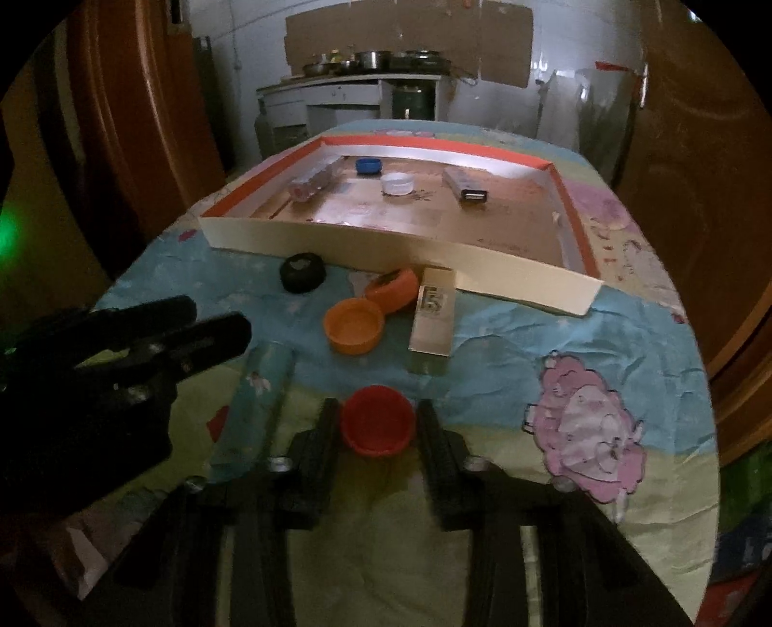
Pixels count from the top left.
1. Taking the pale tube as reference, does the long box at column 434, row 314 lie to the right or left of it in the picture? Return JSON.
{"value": "right"}
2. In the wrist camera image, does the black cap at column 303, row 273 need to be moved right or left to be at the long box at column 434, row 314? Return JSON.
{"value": "right"}
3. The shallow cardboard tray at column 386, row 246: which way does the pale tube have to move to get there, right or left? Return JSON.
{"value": "right"}
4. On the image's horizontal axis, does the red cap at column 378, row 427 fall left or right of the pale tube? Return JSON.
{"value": "right"}
